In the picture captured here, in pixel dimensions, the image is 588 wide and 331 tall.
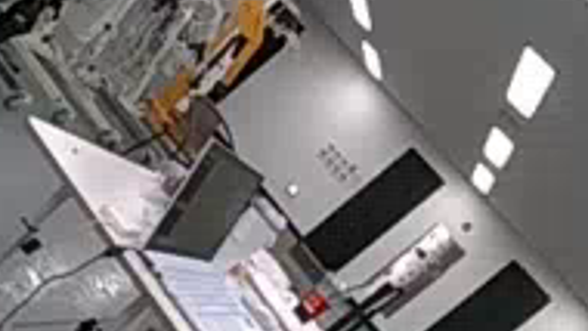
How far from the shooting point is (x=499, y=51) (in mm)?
5183

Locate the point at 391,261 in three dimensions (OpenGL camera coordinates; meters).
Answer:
(1.219, -1.220, -8.631)

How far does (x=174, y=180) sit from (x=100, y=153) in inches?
11.71

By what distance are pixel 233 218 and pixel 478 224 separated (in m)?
7.679

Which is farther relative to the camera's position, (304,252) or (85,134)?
(304,252)

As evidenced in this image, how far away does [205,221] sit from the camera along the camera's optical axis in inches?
52.49

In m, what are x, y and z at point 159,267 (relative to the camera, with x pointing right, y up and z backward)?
(-0.235, -0.178, -1.155)

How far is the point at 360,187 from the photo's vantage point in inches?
332.28

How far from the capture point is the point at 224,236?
1.470 metres

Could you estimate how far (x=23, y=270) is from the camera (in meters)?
2.339

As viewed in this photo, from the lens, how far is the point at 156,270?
112.8 centimetres

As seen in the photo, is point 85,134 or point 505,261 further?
point 505,261

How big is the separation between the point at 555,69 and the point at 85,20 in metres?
3.534

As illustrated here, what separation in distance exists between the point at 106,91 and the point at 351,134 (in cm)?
361.5

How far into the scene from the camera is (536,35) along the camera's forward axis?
4532 mm

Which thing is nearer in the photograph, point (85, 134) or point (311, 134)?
point (85, 134)

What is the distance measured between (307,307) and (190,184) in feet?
3.031

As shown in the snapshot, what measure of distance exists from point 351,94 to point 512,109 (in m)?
2.833

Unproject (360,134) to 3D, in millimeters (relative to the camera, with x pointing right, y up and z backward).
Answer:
(805, 381, -8395)

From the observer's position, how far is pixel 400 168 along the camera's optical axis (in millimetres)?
8590

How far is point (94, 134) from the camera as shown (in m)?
4.442
